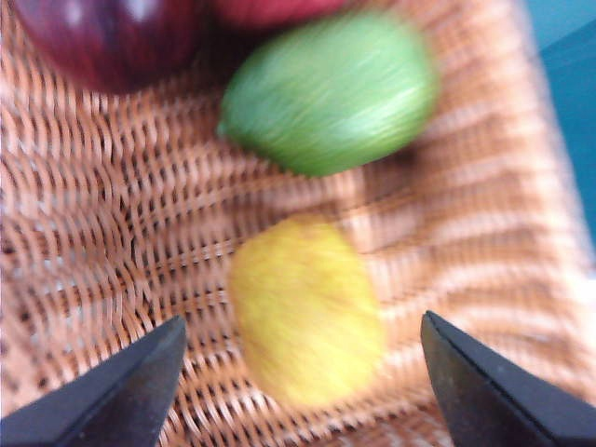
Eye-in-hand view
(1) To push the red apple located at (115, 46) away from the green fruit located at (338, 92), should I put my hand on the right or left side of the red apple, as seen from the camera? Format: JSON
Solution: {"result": "right"}
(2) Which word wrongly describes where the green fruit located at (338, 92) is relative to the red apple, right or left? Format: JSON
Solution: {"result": "left"}
